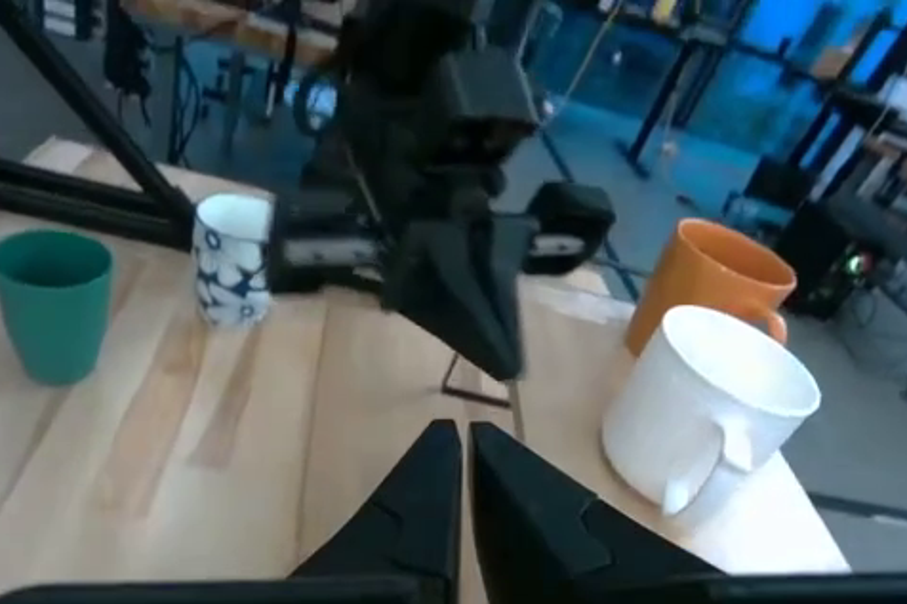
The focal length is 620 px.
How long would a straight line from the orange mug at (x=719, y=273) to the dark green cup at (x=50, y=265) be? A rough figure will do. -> 0.48 m or so.
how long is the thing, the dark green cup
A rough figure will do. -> I'd guess 0.12 m.
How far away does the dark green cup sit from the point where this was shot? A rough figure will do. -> That's 0.47 m.
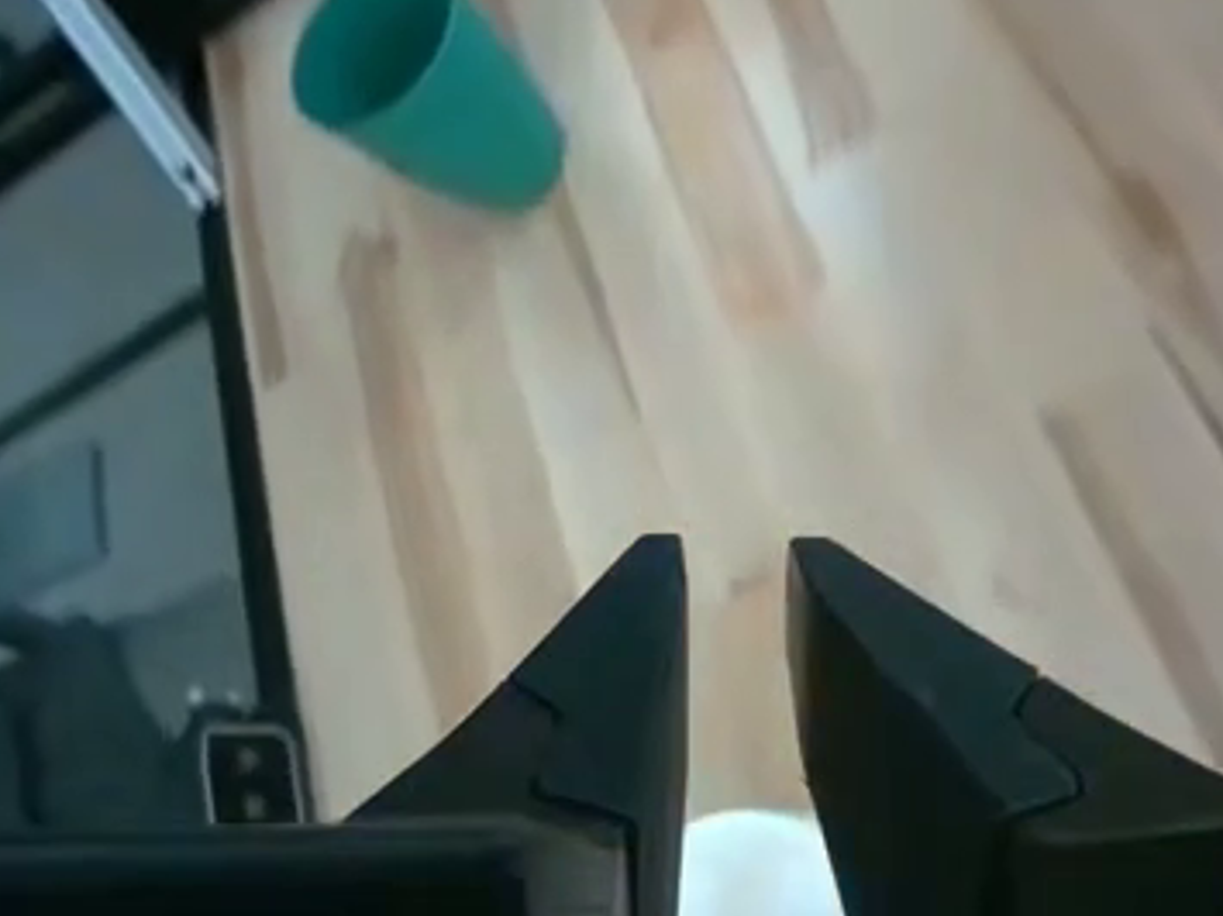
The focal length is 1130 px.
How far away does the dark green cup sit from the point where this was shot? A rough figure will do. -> That's 0.41 m.
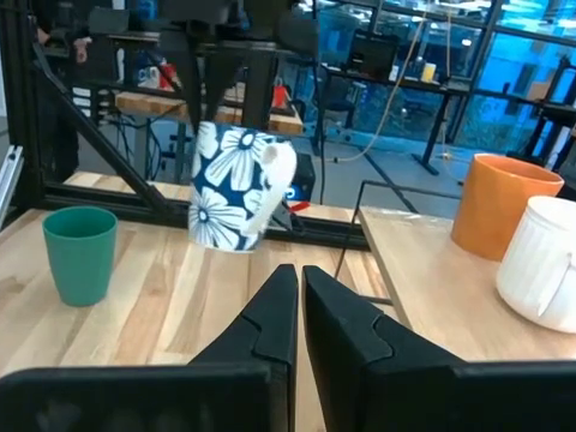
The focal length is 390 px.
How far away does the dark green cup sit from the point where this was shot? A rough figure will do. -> That's 0.43 m.
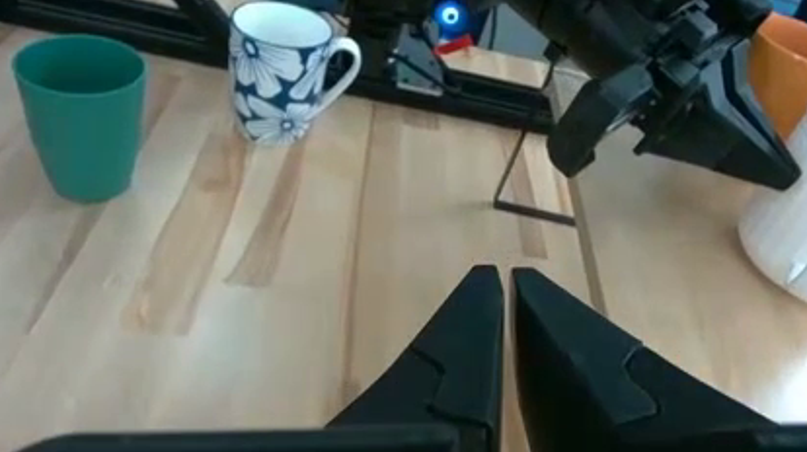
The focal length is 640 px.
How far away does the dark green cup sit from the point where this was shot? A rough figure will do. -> That's 0.45 m.
